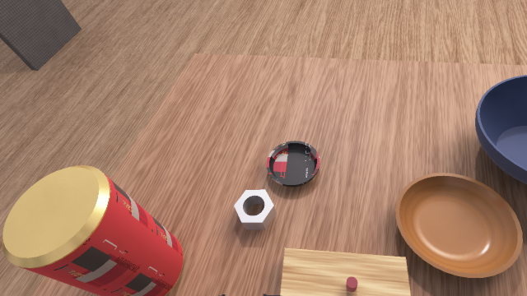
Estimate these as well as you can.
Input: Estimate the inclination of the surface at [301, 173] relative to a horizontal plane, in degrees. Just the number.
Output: 0
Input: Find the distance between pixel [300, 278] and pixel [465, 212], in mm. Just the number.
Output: 146
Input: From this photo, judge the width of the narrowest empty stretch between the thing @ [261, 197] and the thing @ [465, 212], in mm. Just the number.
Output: 100
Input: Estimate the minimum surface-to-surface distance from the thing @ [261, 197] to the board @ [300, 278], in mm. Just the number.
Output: 29
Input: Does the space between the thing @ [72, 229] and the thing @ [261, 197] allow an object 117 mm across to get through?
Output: Nope
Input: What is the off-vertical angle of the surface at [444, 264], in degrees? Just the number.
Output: 45
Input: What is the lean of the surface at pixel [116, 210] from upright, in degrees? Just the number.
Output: 0
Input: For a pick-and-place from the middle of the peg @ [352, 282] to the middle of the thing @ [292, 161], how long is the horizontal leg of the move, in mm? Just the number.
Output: 124
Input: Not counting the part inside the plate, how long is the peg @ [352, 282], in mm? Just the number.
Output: 13
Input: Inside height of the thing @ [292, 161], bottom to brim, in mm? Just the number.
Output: 8
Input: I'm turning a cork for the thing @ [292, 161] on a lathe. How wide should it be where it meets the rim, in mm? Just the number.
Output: 48
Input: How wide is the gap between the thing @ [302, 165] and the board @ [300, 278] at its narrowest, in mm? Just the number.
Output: 61
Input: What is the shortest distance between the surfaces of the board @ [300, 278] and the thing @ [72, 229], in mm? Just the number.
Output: 89
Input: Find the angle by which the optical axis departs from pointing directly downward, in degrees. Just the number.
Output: 39
